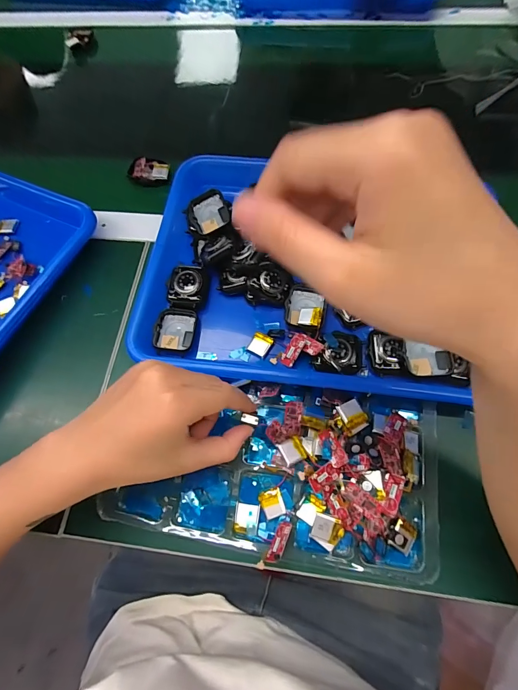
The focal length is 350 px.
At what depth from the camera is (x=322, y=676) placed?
1.048 ft

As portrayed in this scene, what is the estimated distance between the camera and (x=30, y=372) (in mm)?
354

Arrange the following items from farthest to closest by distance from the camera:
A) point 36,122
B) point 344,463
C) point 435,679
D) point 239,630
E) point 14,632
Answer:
1. point 36,122
2. point 14,632
3. point 435,679
4. point 239,630
5. point 344,463

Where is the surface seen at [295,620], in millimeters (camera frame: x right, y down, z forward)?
(42, 311, 390)

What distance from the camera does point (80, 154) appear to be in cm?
130.4

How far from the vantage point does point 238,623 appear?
352mm

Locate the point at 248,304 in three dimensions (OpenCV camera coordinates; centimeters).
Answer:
(-1.0, -3.8, 32.9)

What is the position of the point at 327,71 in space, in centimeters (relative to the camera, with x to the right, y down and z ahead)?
(18.7, -75.3, 95.2)

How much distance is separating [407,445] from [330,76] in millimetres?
1072

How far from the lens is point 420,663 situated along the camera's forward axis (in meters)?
0.382

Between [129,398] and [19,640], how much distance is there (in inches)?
53.15

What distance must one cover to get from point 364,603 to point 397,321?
421 millimetres

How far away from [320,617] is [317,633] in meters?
0.015

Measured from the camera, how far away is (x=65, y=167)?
131.0cm

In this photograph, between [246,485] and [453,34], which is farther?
[453,34]

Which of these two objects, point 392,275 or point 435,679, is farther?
point 435,679

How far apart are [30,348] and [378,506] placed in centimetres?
35.6

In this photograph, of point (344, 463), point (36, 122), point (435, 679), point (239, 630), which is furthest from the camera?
point (36, 122)

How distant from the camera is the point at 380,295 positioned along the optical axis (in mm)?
121

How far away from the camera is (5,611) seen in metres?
1.039

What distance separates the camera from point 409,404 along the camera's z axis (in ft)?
0.966

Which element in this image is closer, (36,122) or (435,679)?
(435,679)

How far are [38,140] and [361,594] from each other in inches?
61.33
